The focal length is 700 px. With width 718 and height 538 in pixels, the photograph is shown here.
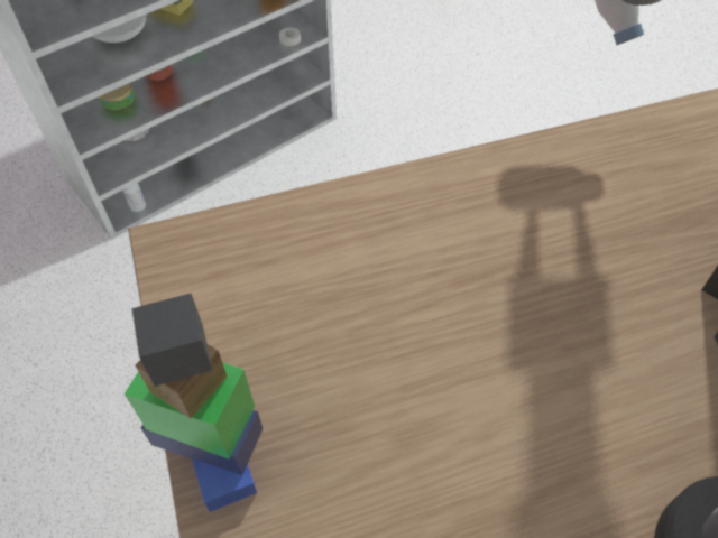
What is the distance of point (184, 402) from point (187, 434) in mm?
63

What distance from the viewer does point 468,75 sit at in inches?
90.46

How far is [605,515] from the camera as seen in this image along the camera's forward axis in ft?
1.82

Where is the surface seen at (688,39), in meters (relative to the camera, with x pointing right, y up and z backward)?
(1.151, 0.802, -2.405)

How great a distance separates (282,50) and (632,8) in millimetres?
1315

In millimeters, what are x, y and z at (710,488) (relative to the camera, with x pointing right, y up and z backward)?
(272, -170, -531)

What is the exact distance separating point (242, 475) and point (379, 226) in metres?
0.30

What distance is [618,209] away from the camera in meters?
0.75

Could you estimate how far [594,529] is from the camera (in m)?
0.55

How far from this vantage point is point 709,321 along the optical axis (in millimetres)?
662

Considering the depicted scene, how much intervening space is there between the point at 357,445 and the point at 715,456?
11.94 inches

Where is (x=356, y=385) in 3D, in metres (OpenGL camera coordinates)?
(-0.003, -0.104, -0.627)

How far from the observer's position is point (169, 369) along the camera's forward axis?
442 millimetres

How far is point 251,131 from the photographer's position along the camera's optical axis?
2.12 metres

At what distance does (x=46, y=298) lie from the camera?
5.859 feet

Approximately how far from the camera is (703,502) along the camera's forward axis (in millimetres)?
525
